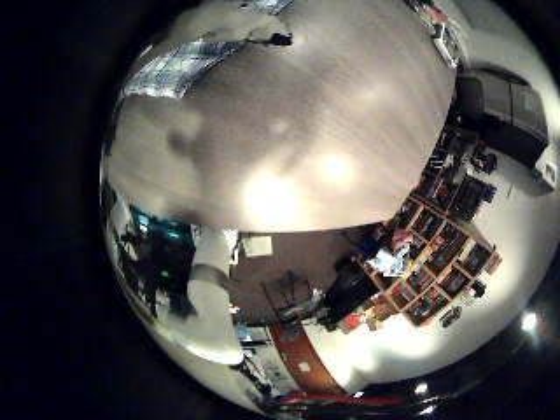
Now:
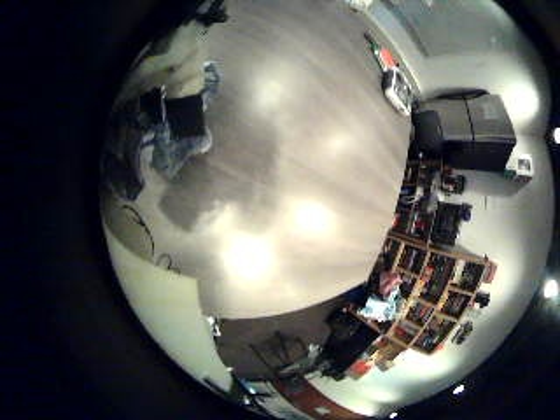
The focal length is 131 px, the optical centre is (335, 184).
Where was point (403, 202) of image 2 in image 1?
[431, 166]
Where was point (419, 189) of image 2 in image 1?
[449, 157]
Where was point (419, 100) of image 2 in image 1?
[464, 66]
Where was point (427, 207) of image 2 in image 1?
[454, 177]
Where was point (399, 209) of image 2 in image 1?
[426, 172]
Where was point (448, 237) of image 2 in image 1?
[467, 212]
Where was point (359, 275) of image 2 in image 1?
[388, 210]
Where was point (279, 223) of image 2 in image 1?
[333, 122]
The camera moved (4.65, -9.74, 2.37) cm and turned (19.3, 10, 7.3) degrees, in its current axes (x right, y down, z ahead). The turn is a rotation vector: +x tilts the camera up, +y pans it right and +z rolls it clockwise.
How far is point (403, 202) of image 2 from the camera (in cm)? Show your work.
In image 1: (431, 166)
Lens distortion: too large to triangulate
Estimated depth: about 184.2 cm
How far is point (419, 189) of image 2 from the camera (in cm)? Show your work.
In image 1: (449, 157)
Lens distortion: too large to triangulate
Estimated depth: about 170.1 cm
